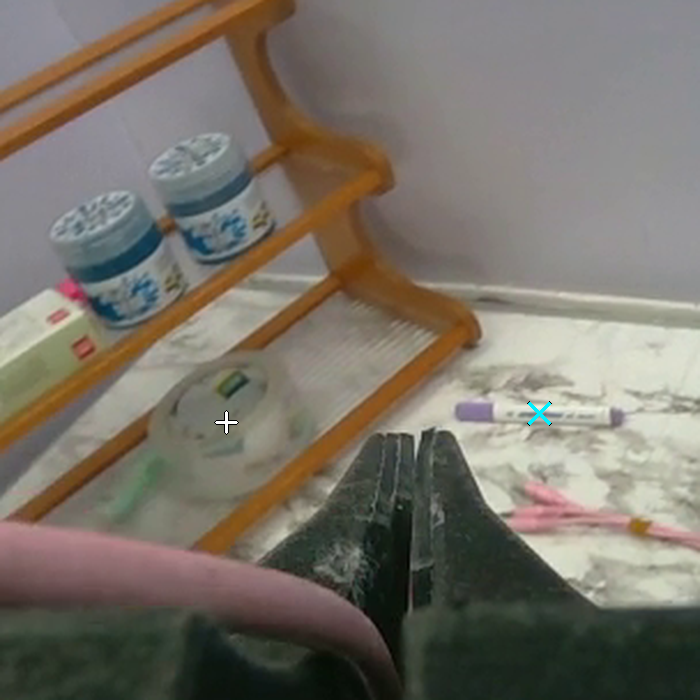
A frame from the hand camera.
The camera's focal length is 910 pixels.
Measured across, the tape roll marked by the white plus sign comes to 10.4 centimeters.
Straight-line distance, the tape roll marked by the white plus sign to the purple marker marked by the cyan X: 22.7 centimeters.
